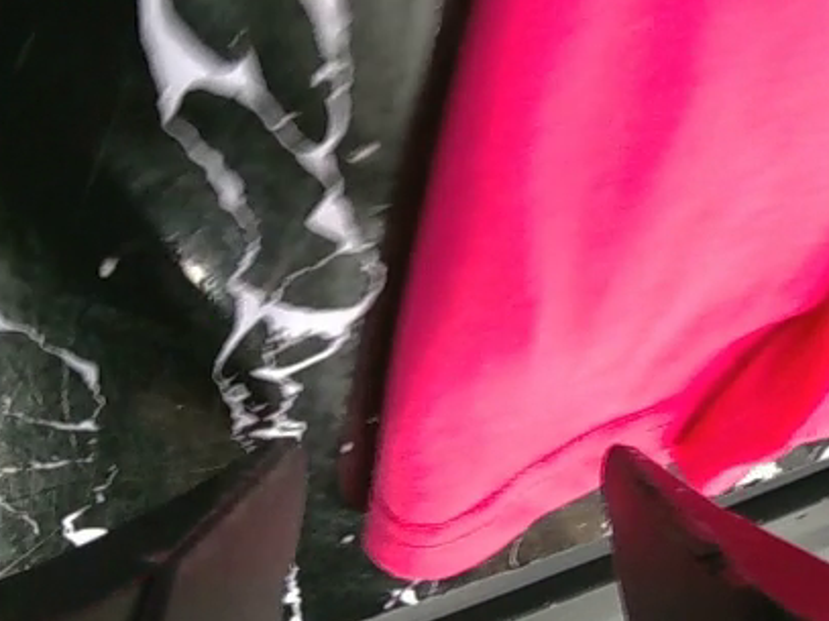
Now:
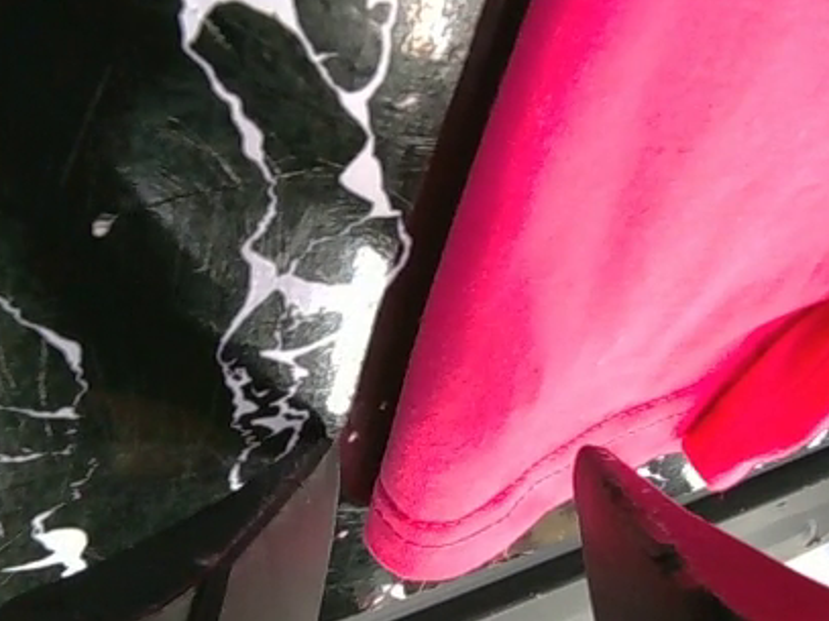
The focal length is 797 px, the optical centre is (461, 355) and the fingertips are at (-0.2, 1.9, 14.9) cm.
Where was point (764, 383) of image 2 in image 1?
[747, 395]
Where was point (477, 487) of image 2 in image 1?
[462, 492]
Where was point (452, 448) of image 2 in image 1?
[435, 456]
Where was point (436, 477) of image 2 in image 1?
[421, 482]
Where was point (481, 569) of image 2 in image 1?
[485, 574]
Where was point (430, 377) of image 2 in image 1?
[407, 391]
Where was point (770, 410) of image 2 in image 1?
[755, 421]
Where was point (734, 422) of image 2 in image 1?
[720, 433]
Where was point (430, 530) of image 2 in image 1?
[420, 531]
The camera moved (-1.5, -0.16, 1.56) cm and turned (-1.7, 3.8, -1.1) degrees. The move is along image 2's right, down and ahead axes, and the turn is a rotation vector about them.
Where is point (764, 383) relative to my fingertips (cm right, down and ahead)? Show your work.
In image 1: (747, 395)
Lens distortion: small
With the camera's turn undone = (747, 395) rotated by (1.7, -3.8, 1.1) degrees = (688, 376)
Disparity in x = 688 − 764 = -76 px
Pixels from centre = 688 − 461 = 227 px
Depth = (focal length × move right − pixels from centre × move ahead) ÷ disparity = (797 × (-1.5) − 227 × 1.56) ÷ (-76) = (-1195.5 − 354.12) ÷ (-76) = -1549.62 ÷ (-76) = 20.4 cm
Right of the camera = (x − centre x) × depth ÷ focal length = (764 − 461) × 20.4 ÷ 797 = 7.8 cm
Down from the camera = (y − centre y) × depth ÷ focal length = (383 − 355) × 20.4 ÷ 797 = 0.7 cm
From the fingertips = (right, down, depth) − fingertips = (7.8, 0.7, 20.4) − (-0.2, 1.9, 14.9) = (8.0, -1.2, 5.5) cm
Between the fingers? no
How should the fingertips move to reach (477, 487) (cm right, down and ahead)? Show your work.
In image 1: (462, 492)
Lens distortion: small
With the camera's turn undone = (462, 492) rotated by (1.7, -3.8, 1.1) degrees = (407, 468)
Disparity in x = 407 − 477 = -70 px
Pixels from centre = 407 − 461 = -54 px
Depth = (focal length × move right − pixels from centre × move ahead) ÷ disparity = (797 × (-1.5) − (-54) × 1.56) ÷ (-70) = (-1195.5 − (-84.24)) ÷ (-70) = -1111.26 ÷ (-70) = 15.9 cm
Right of the camera = (x − centre x) × depth ÷ focal length = (477 − 461) × 15.9 ÷ 797 = 0.3 cm
Down from the camera = (y − centre y) × depth ÷ focal length = (487 − 355) × 15.9 ÷ 797 = 2.6 cm
From the fingertips = (right, down, depth) − fingertips = (0.3, 2.6, 15.9) − (-0.2, 1.9, 14.9) = (0.5, 0.7, 1.0) cm
Between the fingers? maybe
